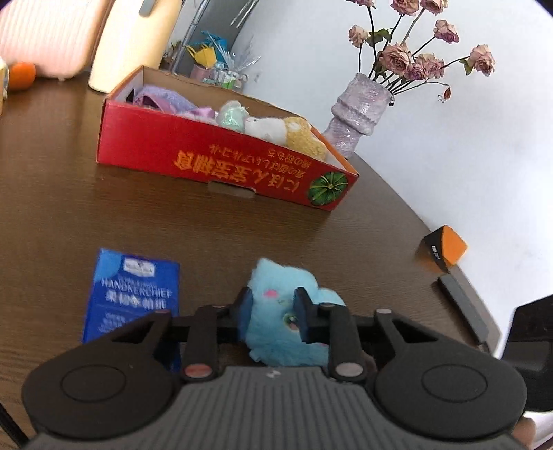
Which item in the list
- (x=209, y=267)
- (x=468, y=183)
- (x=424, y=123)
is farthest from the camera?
(x=424, y=123)

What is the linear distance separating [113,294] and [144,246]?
7.1 cm

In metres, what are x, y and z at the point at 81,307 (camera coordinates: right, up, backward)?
(-0.120, -0.047, -0.122)

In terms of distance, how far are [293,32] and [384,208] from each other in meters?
1.564

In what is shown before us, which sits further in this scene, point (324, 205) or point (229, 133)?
point (324, 205)

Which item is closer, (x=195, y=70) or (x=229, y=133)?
(x=229, y=133)

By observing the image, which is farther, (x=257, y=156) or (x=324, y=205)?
(x=324, y=205)

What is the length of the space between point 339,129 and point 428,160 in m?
0.292

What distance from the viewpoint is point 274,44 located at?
62.12 inches

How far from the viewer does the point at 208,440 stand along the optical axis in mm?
36

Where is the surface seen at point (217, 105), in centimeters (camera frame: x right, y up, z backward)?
(-10.5, 23.0, -42.2)

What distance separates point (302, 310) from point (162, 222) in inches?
6.09

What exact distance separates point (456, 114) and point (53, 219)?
89.4cm

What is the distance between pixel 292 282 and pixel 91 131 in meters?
0.307

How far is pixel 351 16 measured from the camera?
95.2cm

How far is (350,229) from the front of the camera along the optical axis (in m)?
0.376

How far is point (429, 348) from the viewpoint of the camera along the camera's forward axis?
61 mm

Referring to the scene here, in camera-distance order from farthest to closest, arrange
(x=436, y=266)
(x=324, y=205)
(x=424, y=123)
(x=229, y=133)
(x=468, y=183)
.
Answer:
1. (x=424, y=123)
2. (x=468, y=183)
3. (x=436, y=266)
4. (x=324, y=205)
5. (x=229, y=133)

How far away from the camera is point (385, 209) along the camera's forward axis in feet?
1.778

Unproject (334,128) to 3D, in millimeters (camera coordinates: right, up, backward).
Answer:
(168, 289, -675)

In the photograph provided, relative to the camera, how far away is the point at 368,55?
871mm

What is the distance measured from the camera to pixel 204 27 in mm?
2117

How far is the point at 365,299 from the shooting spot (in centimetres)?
26.6
